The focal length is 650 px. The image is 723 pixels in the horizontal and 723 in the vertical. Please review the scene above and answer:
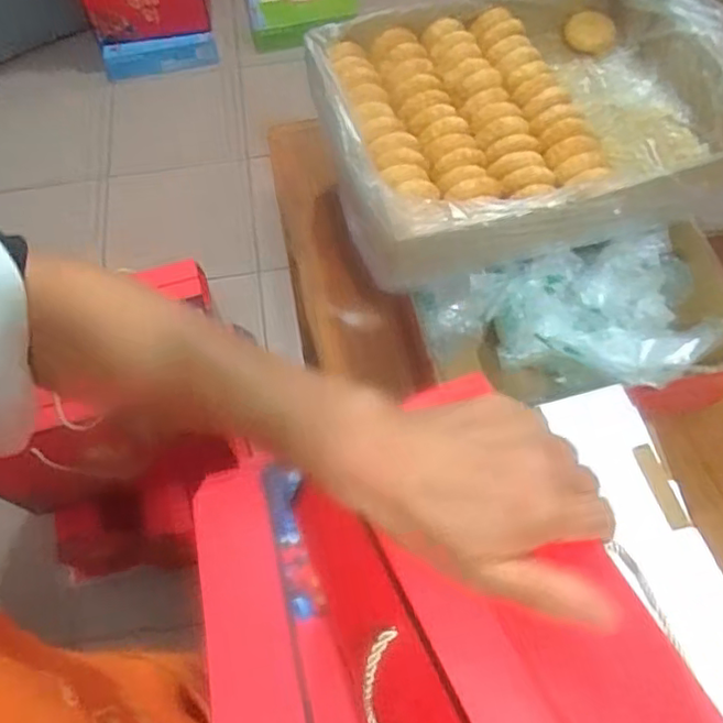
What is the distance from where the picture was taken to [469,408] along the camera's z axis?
29.8 centimetres

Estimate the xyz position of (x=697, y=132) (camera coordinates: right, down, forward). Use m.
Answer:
(0.402, -0.275, 0.778)

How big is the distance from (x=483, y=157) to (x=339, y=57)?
0.234 metres

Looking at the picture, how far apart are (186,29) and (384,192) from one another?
1657 millimetres

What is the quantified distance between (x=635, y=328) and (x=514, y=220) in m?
0.172

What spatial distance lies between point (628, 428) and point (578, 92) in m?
0.471

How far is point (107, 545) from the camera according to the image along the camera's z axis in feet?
3.822

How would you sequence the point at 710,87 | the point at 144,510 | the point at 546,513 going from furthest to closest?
the point at 144,510
the point at 710,87
the point at 546,513

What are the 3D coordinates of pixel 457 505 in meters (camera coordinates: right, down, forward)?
(0.039, 0.059, 0.274)

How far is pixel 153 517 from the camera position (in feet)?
3.643

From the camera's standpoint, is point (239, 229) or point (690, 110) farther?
point (239, 229)

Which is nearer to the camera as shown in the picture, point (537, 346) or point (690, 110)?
point (537, 346)

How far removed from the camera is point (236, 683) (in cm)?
56.0

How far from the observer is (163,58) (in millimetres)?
2052

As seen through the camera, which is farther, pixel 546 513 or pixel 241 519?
pixel 241 519

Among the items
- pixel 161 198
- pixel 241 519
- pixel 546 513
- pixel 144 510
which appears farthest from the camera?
pixel 161 198

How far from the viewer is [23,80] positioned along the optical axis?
83.66 inches

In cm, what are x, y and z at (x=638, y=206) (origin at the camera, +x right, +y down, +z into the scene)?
(29.1, -16.4, 68.6)

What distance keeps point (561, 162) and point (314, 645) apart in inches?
21.29

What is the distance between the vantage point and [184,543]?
46.73 inches

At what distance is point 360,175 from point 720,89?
43.6 centimetres

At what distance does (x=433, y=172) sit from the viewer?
70.4 cm

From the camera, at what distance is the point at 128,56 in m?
2.019
